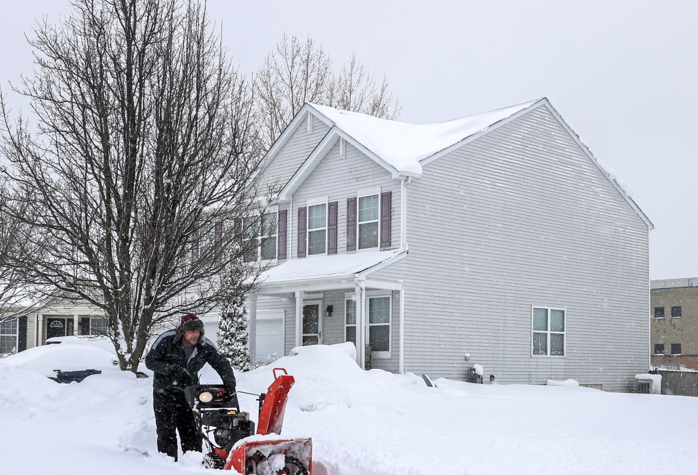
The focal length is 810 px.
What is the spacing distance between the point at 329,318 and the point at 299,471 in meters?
15.2

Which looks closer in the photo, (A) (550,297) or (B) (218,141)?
(B) (218,141)

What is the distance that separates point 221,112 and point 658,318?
5431 centimetres

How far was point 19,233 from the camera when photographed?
18.9 metres

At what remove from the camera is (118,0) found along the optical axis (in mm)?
14260

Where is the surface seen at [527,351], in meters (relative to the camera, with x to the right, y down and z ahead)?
(5.44, 3.47, 24.63)

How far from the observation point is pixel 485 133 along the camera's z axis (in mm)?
24176

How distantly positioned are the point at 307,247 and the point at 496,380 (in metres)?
6.90

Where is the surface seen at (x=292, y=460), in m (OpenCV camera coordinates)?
(-0.59, 2.34, 8.48)

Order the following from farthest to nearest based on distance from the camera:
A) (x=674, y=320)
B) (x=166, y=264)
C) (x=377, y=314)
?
(x=674, y=320) → (x=377, y=314) → (x=166, y=264)

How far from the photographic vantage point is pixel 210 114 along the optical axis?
13.5 m

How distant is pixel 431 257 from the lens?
22.4 metres

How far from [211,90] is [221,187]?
66.8 inches

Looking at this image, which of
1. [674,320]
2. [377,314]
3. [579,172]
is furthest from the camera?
[674,320]

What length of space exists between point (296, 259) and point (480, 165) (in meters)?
6.31

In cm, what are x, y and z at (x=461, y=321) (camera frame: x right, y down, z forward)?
(320, 237, 2297)

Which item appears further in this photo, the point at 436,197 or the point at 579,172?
the point at 579,172

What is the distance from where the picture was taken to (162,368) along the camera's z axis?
8.61m

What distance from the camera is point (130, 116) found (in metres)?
13.5

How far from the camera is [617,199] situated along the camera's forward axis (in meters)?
28.2

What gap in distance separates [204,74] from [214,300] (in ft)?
12.8

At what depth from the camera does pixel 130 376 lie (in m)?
13.0

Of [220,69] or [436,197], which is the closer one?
[220,69]
